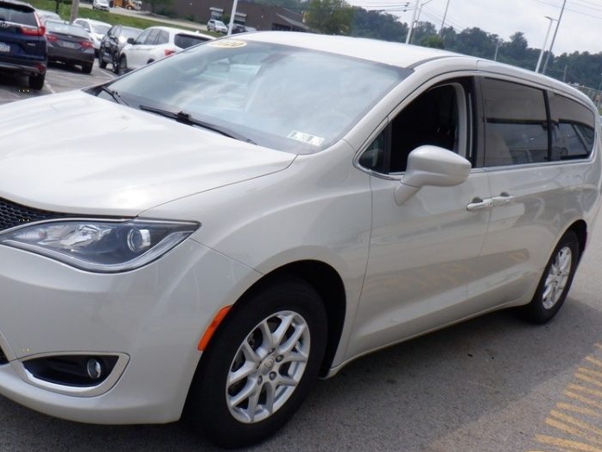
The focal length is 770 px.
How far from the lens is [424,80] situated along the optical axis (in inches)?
155

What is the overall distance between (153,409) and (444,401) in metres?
1.98

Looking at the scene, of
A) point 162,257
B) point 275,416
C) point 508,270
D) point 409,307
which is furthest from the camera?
point 508,270

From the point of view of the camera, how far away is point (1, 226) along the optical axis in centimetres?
279

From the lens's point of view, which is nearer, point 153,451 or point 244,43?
point 153,451

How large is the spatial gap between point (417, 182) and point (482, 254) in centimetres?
102

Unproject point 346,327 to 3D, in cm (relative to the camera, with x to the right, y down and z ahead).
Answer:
(21, 46, 354)

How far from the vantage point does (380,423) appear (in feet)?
12.6

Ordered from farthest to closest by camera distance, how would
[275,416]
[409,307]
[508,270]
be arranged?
[508,270] > [409,307] > [275,416]

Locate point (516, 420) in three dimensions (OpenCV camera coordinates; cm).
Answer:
(116, 105, 423)

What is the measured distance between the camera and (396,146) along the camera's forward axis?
3.75 m

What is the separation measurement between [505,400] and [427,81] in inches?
73.8

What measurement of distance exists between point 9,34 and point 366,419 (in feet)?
41.2

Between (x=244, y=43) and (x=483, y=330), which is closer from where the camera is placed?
(x=244, y=43)

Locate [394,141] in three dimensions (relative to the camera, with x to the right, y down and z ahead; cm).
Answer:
(45, -41, 373)

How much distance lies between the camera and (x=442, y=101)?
412 centimetres

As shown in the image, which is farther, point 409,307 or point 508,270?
point 508,270

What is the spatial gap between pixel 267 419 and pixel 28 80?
1446 centimetres

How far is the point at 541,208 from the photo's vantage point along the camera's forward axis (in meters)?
5.01

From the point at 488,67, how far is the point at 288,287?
6.98 ft

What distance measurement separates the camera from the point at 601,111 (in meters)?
59.9

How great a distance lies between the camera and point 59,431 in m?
3.16

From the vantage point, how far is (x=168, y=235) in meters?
2.75
